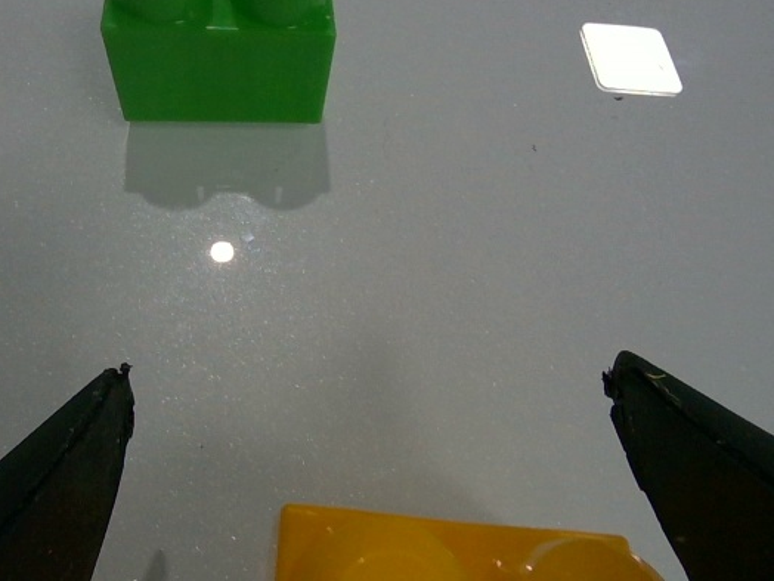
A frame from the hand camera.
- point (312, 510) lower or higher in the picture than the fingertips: lower
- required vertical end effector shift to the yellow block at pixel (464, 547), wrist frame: down by 2cm
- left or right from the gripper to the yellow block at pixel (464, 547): right
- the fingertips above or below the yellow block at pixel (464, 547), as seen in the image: above
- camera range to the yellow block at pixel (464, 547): 9cm
